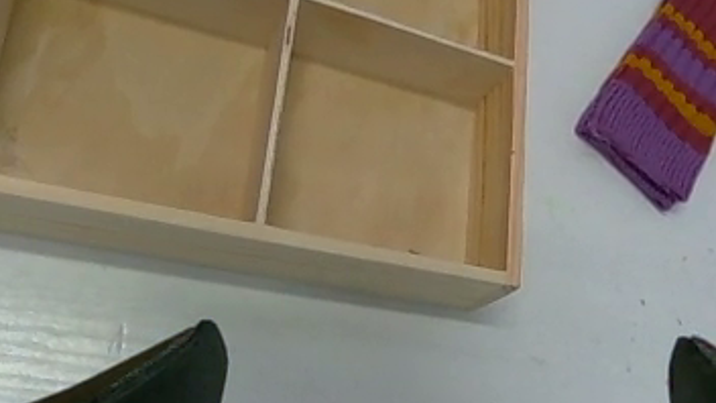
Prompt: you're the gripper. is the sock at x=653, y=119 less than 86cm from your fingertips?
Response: Yes

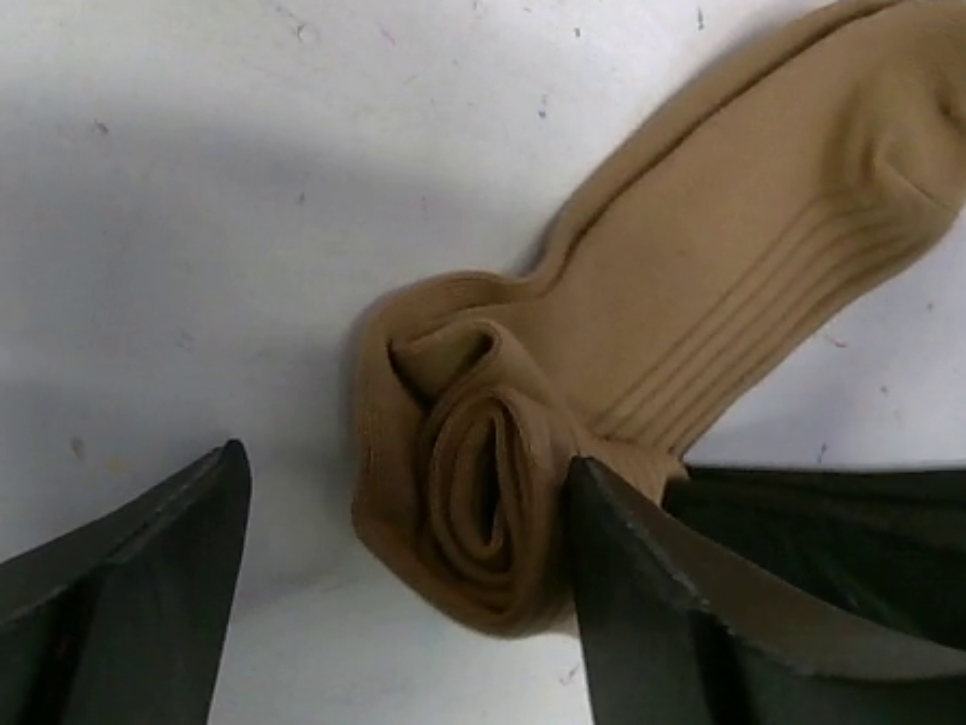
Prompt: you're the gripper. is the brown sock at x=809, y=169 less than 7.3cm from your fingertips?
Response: No

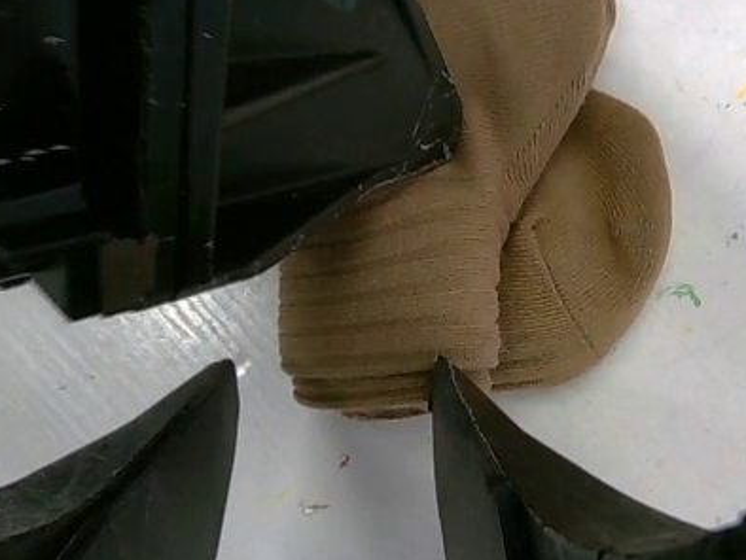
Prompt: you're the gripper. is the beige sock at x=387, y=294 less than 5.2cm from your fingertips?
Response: Yes

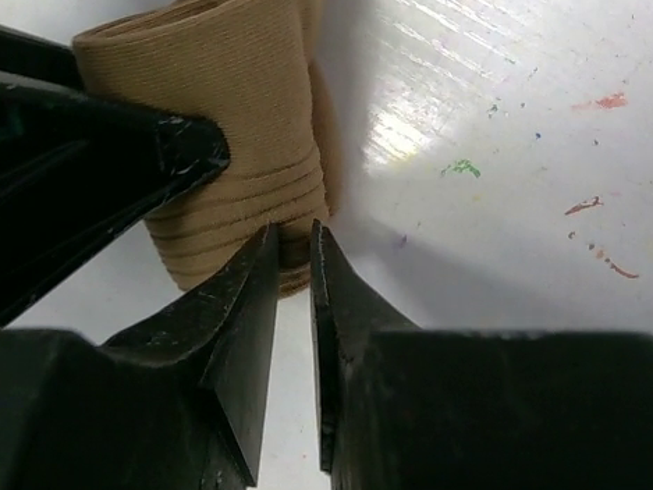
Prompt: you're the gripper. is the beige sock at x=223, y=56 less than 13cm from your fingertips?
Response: Yes

